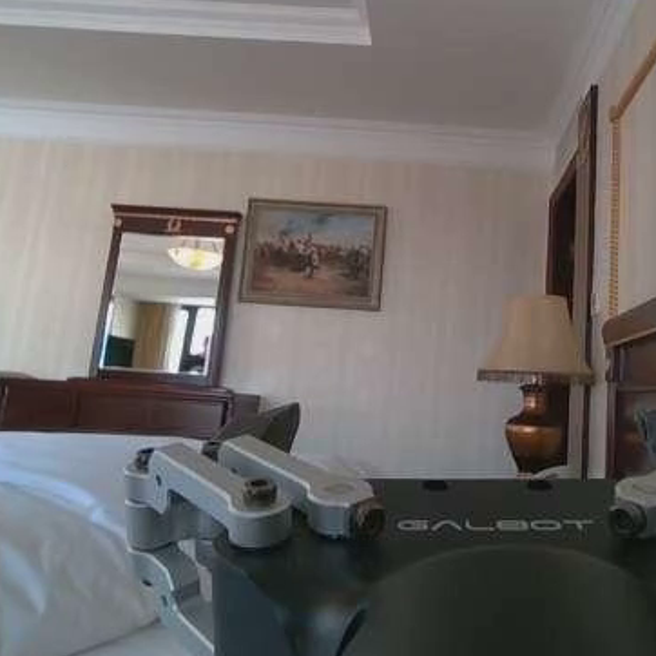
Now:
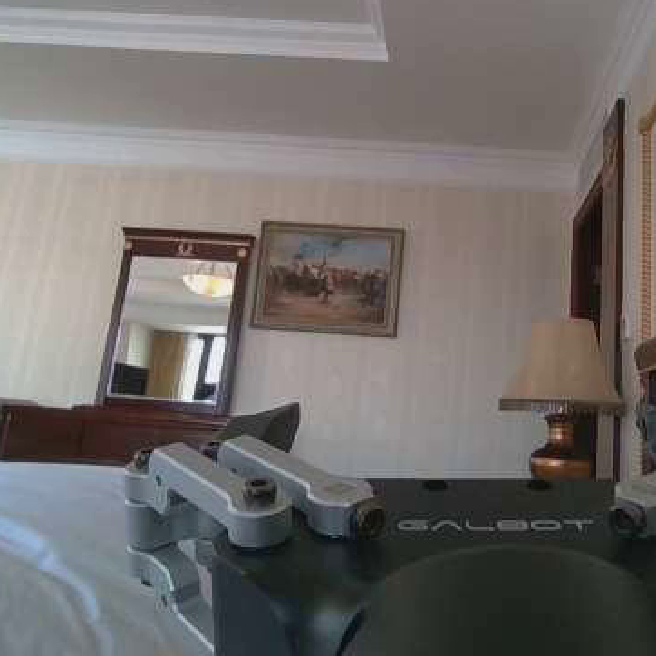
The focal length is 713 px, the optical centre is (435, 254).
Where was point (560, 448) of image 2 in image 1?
[534, 415]
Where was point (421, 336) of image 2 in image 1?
[403, 309]
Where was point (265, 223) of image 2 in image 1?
[251, 201]
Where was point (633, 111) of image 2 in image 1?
[605, 98]
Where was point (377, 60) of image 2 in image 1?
[361, 45]
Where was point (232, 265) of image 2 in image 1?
[219, 240]
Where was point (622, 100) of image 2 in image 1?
[595, 86]
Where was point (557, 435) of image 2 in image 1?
[531, 404]
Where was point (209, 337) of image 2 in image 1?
[193, 309]
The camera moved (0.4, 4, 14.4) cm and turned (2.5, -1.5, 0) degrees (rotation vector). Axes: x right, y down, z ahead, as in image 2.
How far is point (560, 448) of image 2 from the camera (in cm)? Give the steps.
Same point in image 1: (534, 415)
Lens distortion: small
Without the rotation = (534, 415) rotated by (-2.5, 1.5, 0) degrees = (554, 449)
Shift in x = 554 − 560 = -6 px, too small to triangulate
Estimated depth ≈ 237.0 cm
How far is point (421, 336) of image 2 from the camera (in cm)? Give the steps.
Same point in image 1: (403, 309)
Lens distortion: small
Without the rotation = (403, 309) rotated by (-2.5, 1.5, 0) degrees = (422, 340)
Shift in y = 340 − 336 = 4 px, too small to triangulate
Estimated depth ≈ 379.8 cm
